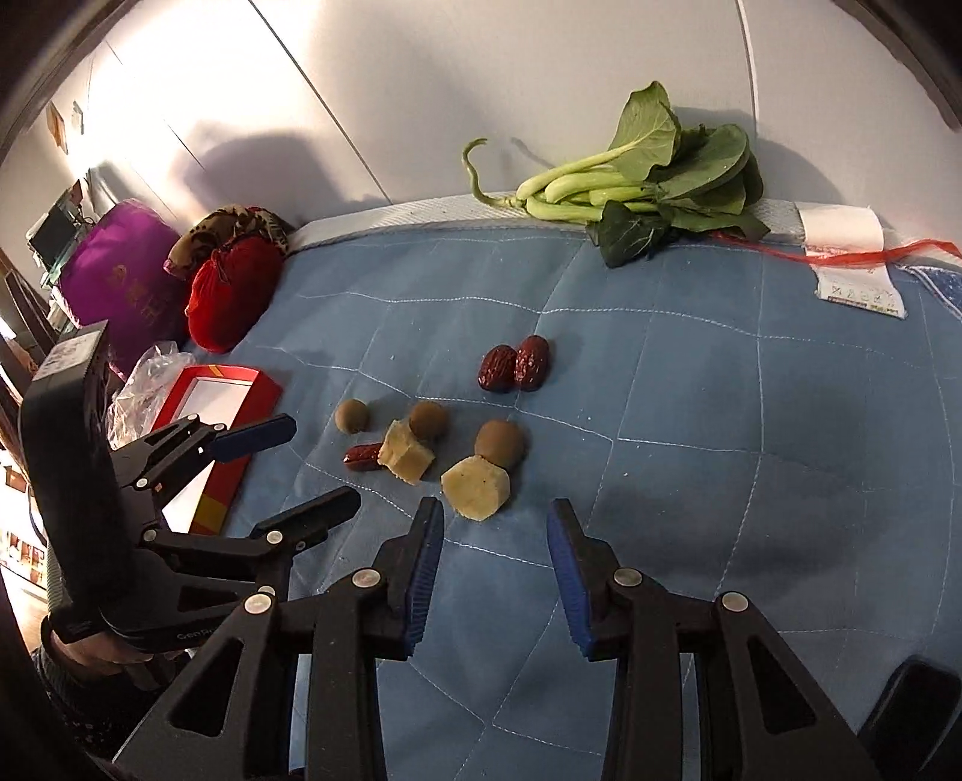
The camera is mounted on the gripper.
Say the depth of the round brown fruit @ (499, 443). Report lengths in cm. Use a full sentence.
The range from the camera to the round brown fruit @ (499, 443) is 17.0 cm.
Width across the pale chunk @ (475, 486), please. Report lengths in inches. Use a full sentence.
The true width of the pale chunk @ (475, 486) is 1.1 in.
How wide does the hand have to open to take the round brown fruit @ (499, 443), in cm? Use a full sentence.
Side to side, the width of the round brown fruit @ (499, 443) is about 2.4 cm.
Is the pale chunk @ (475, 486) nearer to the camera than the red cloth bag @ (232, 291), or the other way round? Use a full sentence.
Checking the red cloth bag @ (232, 291) against the pale chunk @ (475, 486), the one with less depth is the pale chunk.
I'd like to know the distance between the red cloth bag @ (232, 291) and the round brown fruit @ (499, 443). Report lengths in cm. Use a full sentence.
Going straight from the red cloth bag @ (232, 291) to the round brown fruit @ (499, 443) covers 39.3 cm.
